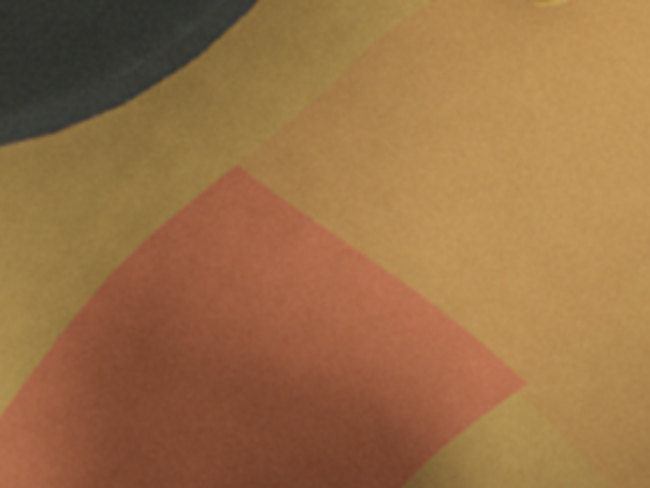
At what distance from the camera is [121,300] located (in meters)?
0.173

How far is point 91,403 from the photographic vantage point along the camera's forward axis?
16.9 cm

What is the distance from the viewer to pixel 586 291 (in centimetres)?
18.4

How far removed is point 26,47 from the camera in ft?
0.572

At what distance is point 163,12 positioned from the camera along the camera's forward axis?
6.74 inches

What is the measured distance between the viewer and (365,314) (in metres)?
0.178

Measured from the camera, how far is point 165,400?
17.0cm
